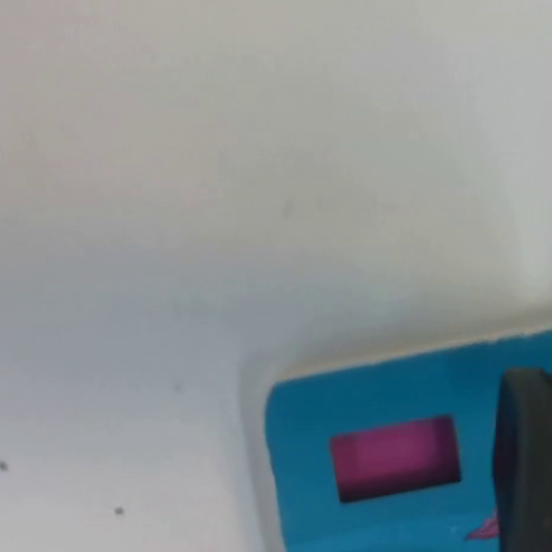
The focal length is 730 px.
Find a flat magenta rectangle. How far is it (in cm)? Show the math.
Location: (396, 454)
Edge pixels: (334, 470), (458, 447)
Size in the image = sqrt((458 - 334)^2 + (470 - 447)^2) = 126 px
Real size: about 2.3 cm
Depth = focal length * real size / size in the image = 730 * 2.3 / 126 = 13.3 cm
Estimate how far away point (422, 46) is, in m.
0.143
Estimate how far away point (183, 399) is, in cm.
15.3
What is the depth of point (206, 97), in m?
0.145
